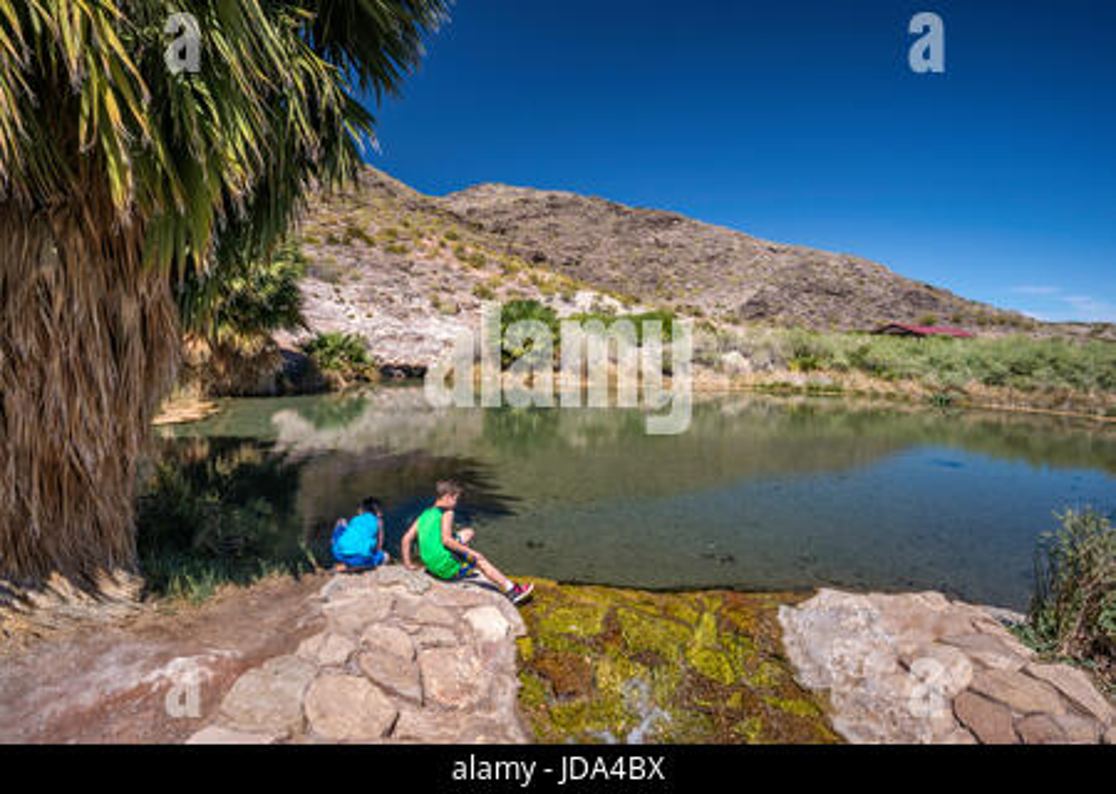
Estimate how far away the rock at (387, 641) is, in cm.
320.5
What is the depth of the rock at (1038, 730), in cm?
286.7
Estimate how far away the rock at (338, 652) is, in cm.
309.4
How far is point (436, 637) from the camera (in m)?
3.363
